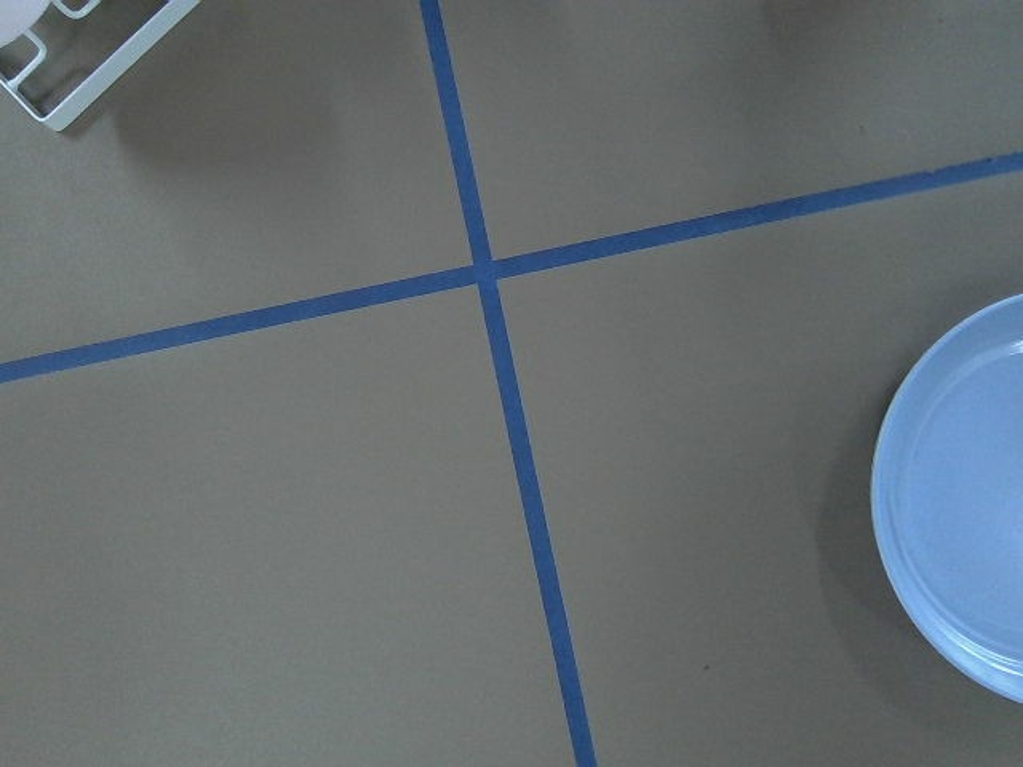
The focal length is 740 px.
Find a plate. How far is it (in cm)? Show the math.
Position in the image: (961, 494)
Endpoints: (946, 333), (946, 659)
Span in pixels = 659 - 333 = 326 px
True span ≈ 15.3 cm
Distance = focal length · true span / span in pixels = 740 · 15.3 / 326 = 34.7 cm
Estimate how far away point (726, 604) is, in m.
0.371
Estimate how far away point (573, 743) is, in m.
0.369
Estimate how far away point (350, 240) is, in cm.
38.3
